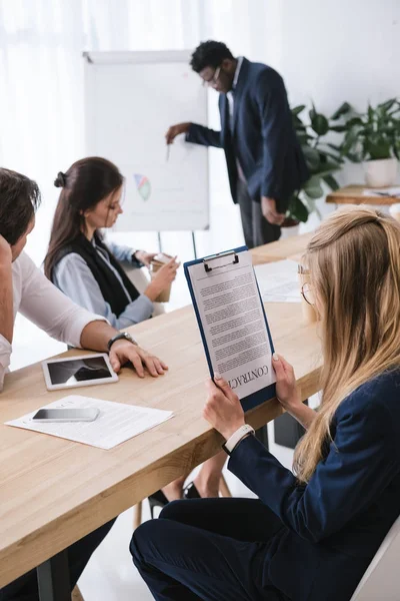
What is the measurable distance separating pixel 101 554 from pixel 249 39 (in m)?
3.71

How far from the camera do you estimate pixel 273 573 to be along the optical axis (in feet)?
4.08

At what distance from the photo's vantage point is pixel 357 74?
462 cm

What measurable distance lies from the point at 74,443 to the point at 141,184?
271cm

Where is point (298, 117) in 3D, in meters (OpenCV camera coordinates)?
(0.63, -1.16, 4.78)

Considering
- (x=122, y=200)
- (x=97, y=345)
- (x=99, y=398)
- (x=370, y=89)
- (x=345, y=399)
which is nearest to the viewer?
(x=345, y=399)

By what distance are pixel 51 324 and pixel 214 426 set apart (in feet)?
2.44

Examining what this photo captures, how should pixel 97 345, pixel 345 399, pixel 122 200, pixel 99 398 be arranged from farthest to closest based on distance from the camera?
1. pixel 122 200
2. pixel 97 345
3. pixel 99 398
4. pixel 345 399

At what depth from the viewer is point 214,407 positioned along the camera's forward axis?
135 centimetres

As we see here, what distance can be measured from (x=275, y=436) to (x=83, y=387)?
1.46 m

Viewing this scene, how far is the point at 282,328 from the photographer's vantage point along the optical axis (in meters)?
1.92

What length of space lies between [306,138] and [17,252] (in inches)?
125

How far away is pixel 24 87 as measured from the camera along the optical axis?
4.02 meters

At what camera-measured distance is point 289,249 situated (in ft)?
9.04

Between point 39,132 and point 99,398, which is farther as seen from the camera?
point 39,132

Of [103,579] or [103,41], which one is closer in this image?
[103,579]

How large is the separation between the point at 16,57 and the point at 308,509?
3451 mm

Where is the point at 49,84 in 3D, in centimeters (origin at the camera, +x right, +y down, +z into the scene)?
(-83, -118, 412)

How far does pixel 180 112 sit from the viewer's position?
3881 mm

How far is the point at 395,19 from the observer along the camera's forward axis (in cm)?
441

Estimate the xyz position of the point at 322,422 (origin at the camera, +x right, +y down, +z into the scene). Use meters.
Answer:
(0.19, 0.19, 1.19)

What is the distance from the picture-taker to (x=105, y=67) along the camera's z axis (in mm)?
3773
